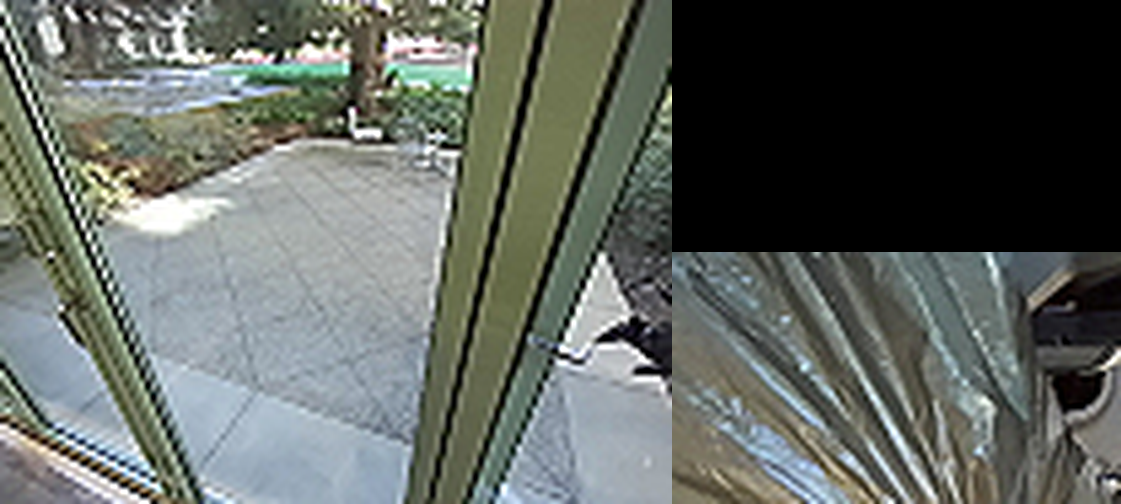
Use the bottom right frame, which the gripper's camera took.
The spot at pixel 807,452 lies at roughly 12.3 centimetres from the camera.
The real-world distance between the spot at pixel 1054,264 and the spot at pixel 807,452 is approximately 20.6 centimetres.
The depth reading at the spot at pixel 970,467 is 12.4 centimetres.
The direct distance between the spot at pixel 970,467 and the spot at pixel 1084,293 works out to 18.0 centimetres.
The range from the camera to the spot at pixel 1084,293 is 26.3 centimetres.
